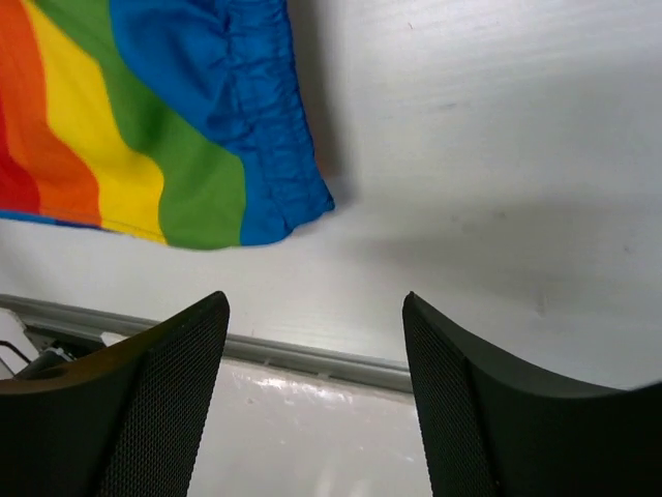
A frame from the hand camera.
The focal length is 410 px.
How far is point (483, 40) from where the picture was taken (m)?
Estimated at 0.146 m.
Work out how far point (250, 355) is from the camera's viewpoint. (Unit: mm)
It's about 342 mm away.
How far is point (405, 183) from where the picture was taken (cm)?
It's 19.1 cm away.
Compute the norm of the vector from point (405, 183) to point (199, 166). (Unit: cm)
Just about 10.7 cm.
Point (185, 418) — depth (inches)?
Somewhere near 4.2 in.
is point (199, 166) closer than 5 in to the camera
no
